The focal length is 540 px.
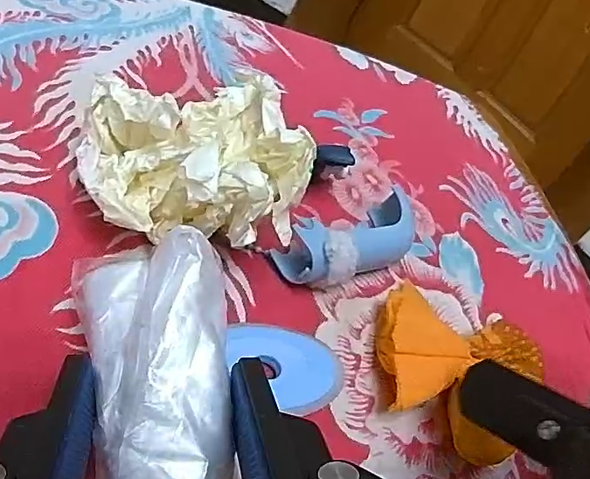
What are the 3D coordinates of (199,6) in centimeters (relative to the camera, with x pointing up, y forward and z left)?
(13.2, 28.3, 4.9)

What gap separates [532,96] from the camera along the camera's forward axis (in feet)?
4.670

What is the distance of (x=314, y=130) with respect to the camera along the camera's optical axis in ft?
0.822

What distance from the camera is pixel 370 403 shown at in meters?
0.167

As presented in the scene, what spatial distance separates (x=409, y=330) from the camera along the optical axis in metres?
0.175

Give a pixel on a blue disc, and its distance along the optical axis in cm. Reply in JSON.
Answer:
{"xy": [290, 374], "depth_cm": 15.4}

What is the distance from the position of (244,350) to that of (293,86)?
6.34 inches

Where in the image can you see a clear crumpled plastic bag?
(159, 335)

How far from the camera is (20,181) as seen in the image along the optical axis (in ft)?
0.510

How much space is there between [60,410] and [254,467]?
3.7cm

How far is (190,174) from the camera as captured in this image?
0.135m

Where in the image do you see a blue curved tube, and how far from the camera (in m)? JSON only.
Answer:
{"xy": [343, 252], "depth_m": 0.176}

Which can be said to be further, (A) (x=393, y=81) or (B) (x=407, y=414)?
(A) (x=393, y=81)

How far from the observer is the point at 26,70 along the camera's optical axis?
7.42 inches

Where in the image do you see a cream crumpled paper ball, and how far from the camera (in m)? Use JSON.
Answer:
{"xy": [194, 160], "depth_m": 0.138}

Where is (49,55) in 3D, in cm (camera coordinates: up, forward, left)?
(7.9, 20.1, 10.0)

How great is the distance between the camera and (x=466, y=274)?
23.6 cm

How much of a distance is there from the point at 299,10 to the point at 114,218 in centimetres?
134.6

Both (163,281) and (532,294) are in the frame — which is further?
(532,294)

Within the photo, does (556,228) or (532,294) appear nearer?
(532,294)

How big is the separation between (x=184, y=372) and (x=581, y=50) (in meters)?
1.545
